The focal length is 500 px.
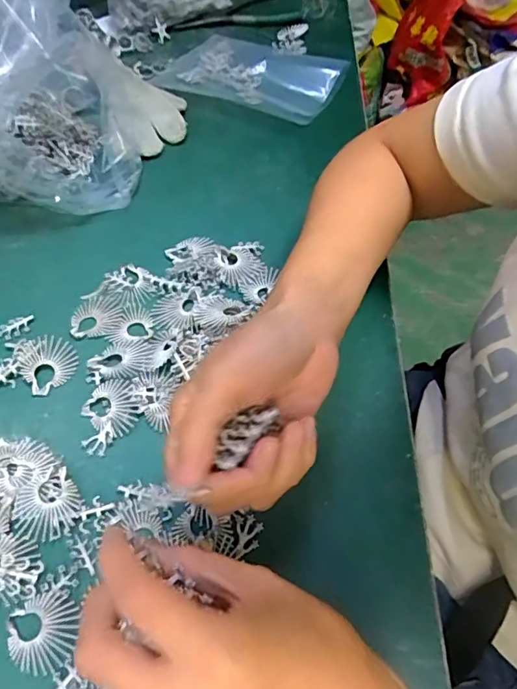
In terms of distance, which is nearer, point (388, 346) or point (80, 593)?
point (80, 593)

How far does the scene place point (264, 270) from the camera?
1.430 feet

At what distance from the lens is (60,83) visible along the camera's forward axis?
1.765ft

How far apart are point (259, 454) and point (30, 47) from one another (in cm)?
63.0

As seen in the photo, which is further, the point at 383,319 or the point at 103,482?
the point at 383,319

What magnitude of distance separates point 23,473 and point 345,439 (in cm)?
22.1

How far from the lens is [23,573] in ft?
0.972

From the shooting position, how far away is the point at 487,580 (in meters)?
0.361

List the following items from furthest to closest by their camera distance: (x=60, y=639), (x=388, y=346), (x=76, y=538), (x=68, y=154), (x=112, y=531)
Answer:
(x=68, y=154) > (x=388, y=346) > (x=76, y=538) > (x=60, y=639) > (x=112, y=531)

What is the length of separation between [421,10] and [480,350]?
1614 mm

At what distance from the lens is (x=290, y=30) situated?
66.2 cm

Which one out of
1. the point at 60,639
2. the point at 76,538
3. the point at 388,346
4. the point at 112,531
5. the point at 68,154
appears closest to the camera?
the point at 112,531

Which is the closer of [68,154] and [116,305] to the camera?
[116,305]

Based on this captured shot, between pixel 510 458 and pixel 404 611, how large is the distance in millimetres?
119

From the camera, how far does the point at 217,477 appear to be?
214 mm

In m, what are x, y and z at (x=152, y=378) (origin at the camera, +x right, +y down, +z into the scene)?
(-0.078, 0.025, 0.367)

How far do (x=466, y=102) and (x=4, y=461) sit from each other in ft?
1.236

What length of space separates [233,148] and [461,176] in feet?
0.941

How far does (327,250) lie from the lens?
11.62 inches

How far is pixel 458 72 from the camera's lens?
1590mm

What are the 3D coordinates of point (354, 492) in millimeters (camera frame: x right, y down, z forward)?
(65, 100, 337)

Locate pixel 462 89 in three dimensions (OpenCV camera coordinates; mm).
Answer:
(130, -163, 318)

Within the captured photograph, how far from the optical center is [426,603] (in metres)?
0.301
